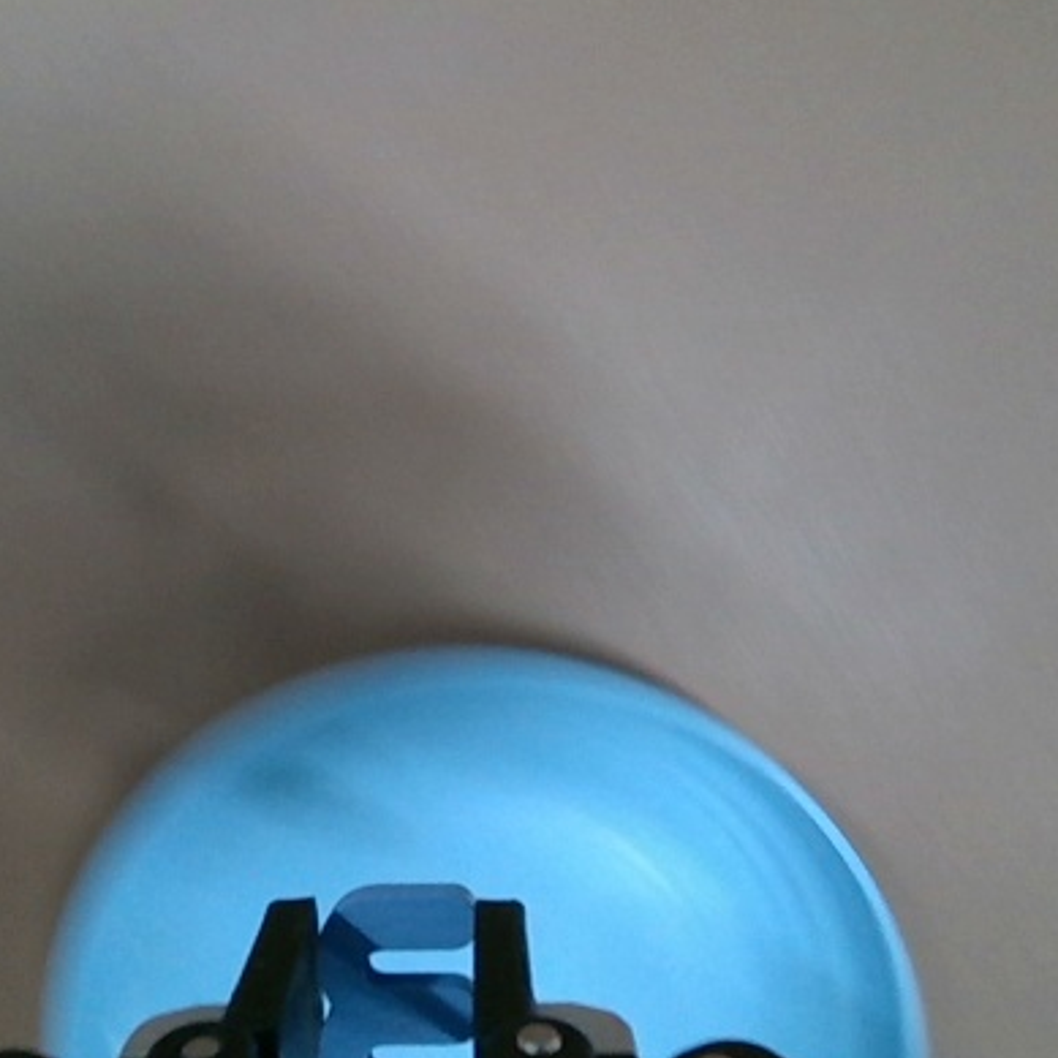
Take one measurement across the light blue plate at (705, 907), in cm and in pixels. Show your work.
True span ≈ 17.8 cm
Edge pixels: (97, 852), (887, 906)
Span in the image = √((887 - 97)² + (906 - 852)²) = 792 px
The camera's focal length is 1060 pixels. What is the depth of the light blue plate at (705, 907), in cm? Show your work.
Distance = focal length · true span / span in the image = 1060 · 17.8 / 792 = 23.8 cm
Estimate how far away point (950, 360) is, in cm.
23.9
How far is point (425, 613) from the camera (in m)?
0.248
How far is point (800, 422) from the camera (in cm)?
24.1
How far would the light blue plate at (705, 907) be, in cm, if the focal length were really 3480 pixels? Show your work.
Distance = focal length · true span / span in the image = 3480 · 17.8 / 792 = 78.2 cm
